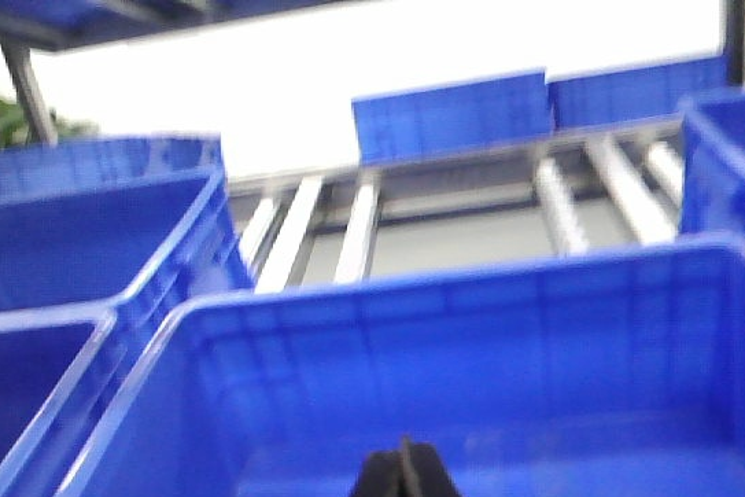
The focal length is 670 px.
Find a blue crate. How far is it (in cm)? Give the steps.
Pixel: (504, 110)
Endpoints: (359, 133), (547, 105)
Apparent size = √((547 - 359)² + (133 - 105)²) = 190 px
True size ≈ 42.0 cm
Depth = focal length × true size / apparent size = 670 × 42.0 / 190 = 148.1 cm
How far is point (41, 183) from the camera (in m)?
1.630
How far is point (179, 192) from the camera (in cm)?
83.6
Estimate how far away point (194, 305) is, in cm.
53.0
